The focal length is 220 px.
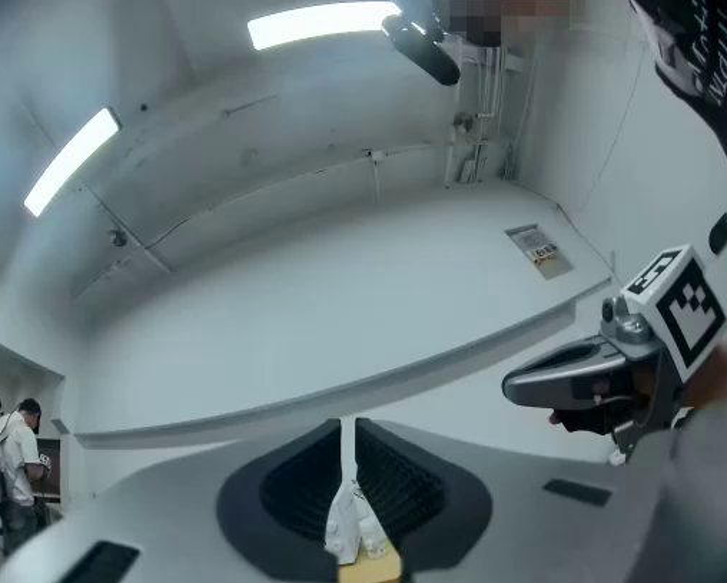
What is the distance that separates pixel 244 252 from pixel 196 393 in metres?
1.28

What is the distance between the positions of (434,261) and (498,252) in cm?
53.8

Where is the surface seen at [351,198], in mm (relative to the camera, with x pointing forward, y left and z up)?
(2020, 106, 898)

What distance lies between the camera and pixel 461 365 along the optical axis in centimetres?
124.5

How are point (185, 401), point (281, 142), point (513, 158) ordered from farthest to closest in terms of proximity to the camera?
point (513, 158) > point (281, 142) > point (185, 401)

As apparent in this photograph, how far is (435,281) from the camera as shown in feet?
4.74

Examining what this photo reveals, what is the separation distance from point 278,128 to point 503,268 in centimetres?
207.5

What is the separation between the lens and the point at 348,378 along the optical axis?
1106 mm

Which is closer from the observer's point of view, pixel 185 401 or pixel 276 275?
pixel 185 401

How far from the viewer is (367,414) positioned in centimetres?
112.6

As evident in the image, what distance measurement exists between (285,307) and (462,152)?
2.21m

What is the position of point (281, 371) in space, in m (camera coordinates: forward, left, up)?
(1.156, 0.483, -0.470)

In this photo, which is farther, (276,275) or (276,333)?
(276,275)

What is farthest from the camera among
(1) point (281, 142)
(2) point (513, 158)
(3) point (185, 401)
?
(2) point (513, 158)

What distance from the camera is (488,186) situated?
2114mm

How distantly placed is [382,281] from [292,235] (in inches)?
38.46

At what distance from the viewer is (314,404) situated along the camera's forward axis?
1.18 metres

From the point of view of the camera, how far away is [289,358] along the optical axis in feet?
3.94

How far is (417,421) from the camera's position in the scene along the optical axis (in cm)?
107.9

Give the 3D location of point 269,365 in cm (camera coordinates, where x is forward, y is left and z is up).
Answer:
(118.5, 56.8, -44.9)

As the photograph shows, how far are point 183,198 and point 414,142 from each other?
2244mm

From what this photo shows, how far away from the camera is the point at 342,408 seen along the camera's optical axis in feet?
3.78

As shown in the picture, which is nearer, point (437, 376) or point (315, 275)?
point (437, 376)
